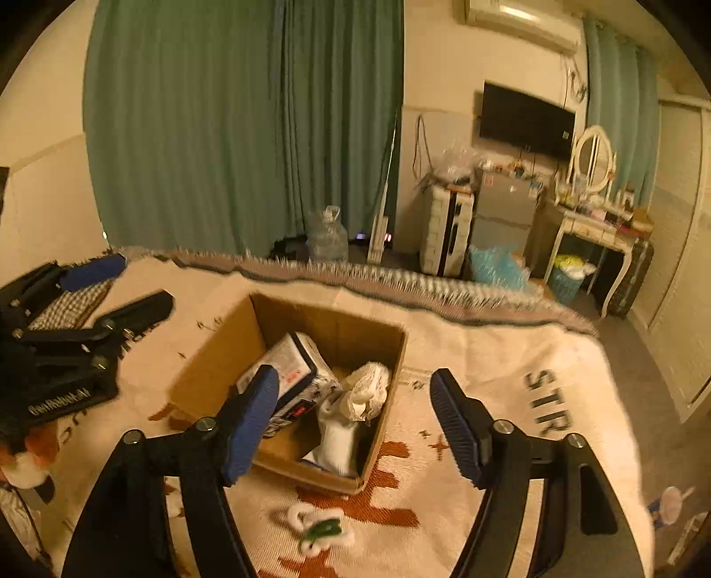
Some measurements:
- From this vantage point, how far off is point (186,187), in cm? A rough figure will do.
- About 109 cm.
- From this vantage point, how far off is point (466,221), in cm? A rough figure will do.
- About 150 cm.
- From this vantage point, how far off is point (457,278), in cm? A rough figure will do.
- About 172 cm.
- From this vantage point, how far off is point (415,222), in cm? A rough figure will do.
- About 200 cm.
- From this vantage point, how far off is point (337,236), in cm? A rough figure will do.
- About 165 cm.
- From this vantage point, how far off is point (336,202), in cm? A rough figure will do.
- About 211 cm.
